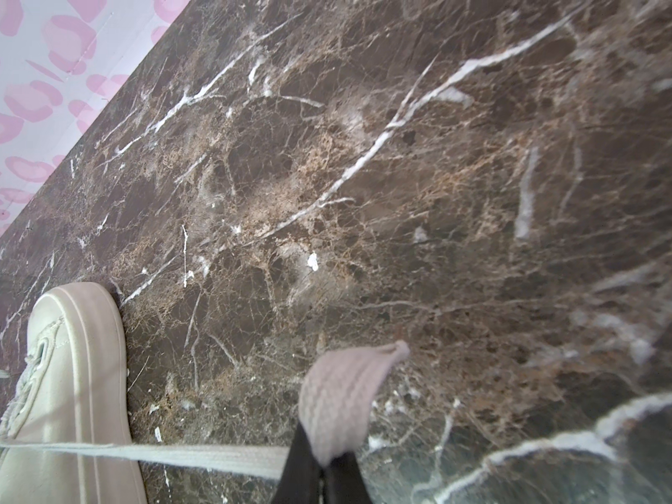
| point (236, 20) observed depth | 27.0 cm |
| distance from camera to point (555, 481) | 11.8 cm |
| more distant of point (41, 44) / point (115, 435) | point (41, 44) |
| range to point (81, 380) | 21.8 cm |
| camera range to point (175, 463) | 20.6 cm |
